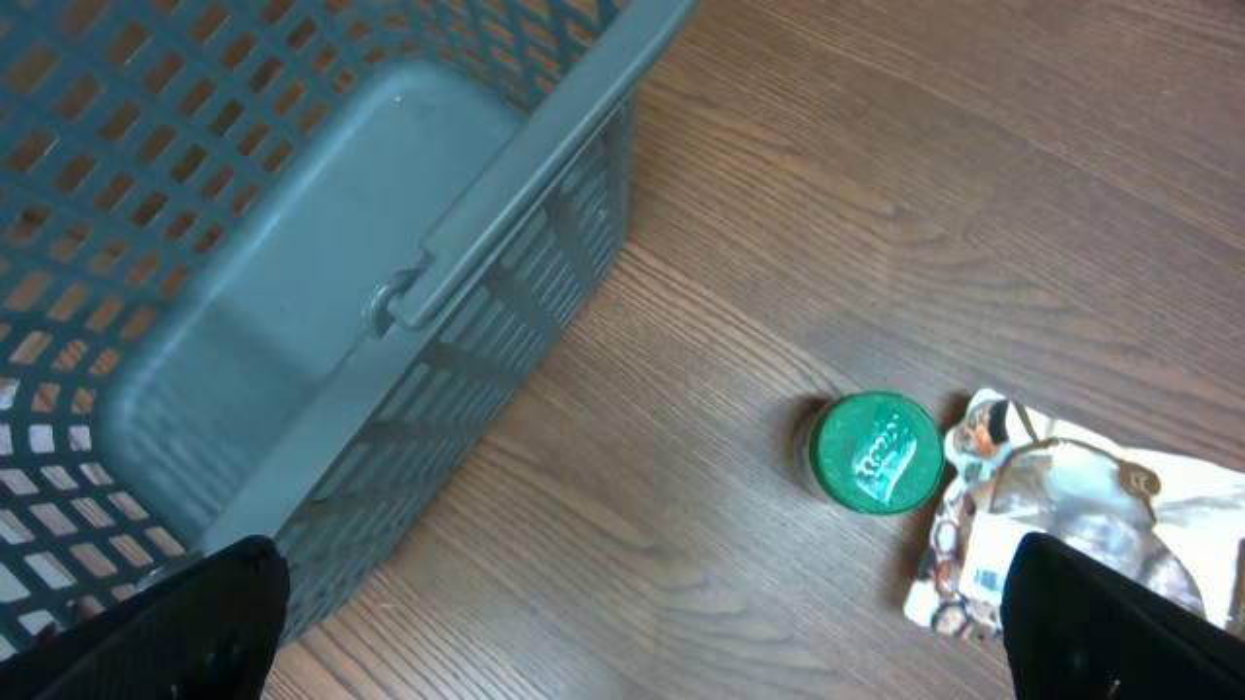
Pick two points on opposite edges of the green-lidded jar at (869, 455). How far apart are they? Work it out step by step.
True span ≈ 6.3 cm
Opposite edges: (869, 393), (869, 512)
Span in pixels = 512 − 393 = 119 px
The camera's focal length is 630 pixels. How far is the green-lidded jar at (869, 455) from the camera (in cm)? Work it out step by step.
Distance from the camera = focal length × true span ÷ span in pixels = 630 × 6.3 ÷ 119 = 33.4 cm
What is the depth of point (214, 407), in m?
0.42
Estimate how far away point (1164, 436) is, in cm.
39.9
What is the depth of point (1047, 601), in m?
0.08
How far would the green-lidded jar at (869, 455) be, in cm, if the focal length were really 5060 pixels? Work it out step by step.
Distance from the camera = focal length × true span ÷ span in pixels = 5060 × 6.3 ÷ 119 = 267.9 cm
